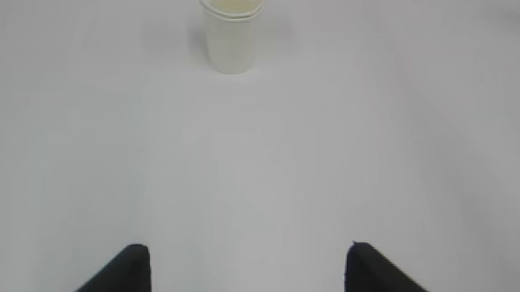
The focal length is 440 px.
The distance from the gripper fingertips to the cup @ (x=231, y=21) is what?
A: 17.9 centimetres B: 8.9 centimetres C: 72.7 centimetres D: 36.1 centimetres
D: 36.1 centimetres
